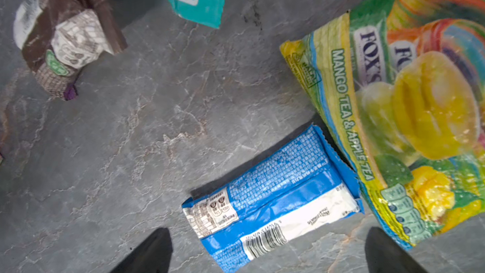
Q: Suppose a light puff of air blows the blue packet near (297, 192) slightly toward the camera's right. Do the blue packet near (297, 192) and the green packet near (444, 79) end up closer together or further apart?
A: Closer together.
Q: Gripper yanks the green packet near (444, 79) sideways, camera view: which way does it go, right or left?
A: Left.
